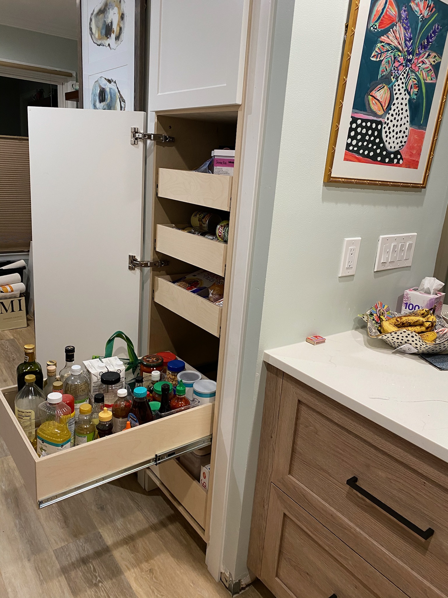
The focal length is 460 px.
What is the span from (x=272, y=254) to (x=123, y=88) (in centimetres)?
104

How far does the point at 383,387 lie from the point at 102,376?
789mm

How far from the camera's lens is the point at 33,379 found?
4.22ft

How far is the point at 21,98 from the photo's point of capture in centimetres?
441

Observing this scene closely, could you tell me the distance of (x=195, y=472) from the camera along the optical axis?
1.64 metres

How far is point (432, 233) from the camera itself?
1.67 m

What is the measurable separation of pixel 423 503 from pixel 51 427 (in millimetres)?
901

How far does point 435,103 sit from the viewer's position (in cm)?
146

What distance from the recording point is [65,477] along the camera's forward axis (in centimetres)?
115

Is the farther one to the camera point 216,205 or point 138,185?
point 138,185

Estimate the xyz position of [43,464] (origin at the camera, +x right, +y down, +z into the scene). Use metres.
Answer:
(-0.43, 0.40, 1.09)

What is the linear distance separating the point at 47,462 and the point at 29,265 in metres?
3.40

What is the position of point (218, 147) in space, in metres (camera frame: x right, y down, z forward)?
(-0.02, -0.61, 1.83)

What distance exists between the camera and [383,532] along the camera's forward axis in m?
1.05

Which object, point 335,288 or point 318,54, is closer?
point 318,54

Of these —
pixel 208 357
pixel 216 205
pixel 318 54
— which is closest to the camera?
pixel 318 54

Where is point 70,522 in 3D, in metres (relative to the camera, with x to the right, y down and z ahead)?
(-0.60, 0.87, 1.78)

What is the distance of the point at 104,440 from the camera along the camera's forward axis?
3.92ft

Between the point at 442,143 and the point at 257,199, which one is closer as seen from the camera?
the point at 257,199

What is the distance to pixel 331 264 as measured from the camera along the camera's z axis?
1.40 m

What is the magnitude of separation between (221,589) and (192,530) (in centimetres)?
27

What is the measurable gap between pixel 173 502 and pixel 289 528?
1.84ft

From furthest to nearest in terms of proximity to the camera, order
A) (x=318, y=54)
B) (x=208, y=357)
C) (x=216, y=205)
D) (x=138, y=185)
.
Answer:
1. (x=208, y=357)
2. (x=138, y=185)
3. (x=216, y=205)
4. (x=318, y=54)
